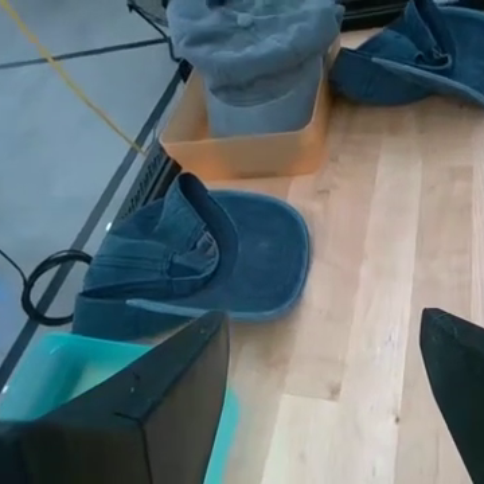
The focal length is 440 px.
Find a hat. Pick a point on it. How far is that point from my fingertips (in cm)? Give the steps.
Where the fingertips would meet: at (319, 322), depth ≈ 11.0 cm
Hat: at (209, 250), depth ≈ 45.1 cm
Ahead = object depth - fingertip depth = 45.1 - 11.0 = 34.1 cm
Right of the fingertips ≈ -8.2 cm
Down from the fingertips ≈ -1.5 cm
Straight-line distance = sqrt(ahead^2 + right^2 + down^2) = sqrt(34.1^2 + (-8.2)^2 + (-1.5)^2) = 35.1 cm
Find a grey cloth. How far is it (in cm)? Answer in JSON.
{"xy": [253, 42], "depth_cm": 48.2}
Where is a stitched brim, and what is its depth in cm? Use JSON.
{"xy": [253, 289], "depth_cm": 40.4}
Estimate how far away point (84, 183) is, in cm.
216.1
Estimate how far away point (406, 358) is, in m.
0.34
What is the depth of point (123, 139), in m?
2.29
